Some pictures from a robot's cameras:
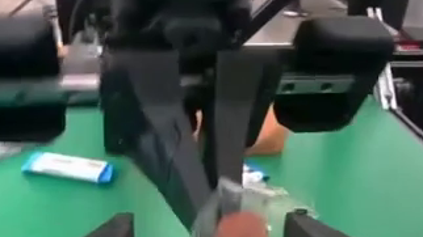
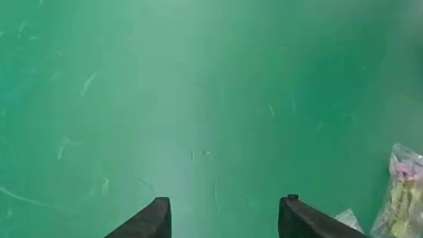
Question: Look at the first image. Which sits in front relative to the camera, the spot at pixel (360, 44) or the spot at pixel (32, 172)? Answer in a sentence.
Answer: The nearer to the camera, of the spot at pixel (360, 44) and the spot at pixel (32, 172), is the spot at pixel (360, 44).

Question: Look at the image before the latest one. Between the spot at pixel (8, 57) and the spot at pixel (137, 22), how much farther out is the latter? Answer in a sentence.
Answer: The range offset of the spot at pixel (137, 22) beyond the spot at pixel (8, 57) is 29 millimetres.

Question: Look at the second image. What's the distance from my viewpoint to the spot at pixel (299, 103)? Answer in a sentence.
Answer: The camera sees the spot at pixel (299, 103) at a depth of 256 millimetres.

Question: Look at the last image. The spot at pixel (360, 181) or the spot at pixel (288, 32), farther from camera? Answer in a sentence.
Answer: Ranking the spot at pixel (360, 181) and the spot at pixel (288, 32) by depth, the farther comes out as the spot at pixel (288, 32).

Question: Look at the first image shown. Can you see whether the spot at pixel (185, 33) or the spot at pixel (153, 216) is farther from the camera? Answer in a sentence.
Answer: Of the spot at pixel (185, 33) and the spot at pixel (153, 216), the one farther from the camera is the spot at pixel (153, 216).

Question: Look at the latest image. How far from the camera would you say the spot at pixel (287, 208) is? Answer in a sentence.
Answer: The spot at pixel (287, 208) has a depth from the camera of 98 millimetres.

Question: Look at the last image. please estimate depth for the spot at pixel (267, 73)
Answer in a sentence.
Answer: The range from the camera to the spot at pixel (267, 73) is 260 millimetres.

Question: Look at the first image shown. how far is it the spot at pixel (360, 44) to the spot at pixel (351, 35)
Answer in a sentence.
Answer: Measured point to point, the spot at pixel (360, 44) and the spot at pixel (351, 35) are 6 millimetres apart.

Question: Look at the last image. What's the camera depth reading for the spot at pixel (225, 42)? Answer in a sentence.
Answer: The z-distance from the camera to the spot at pixel (225, 42) is 261 millimetres.

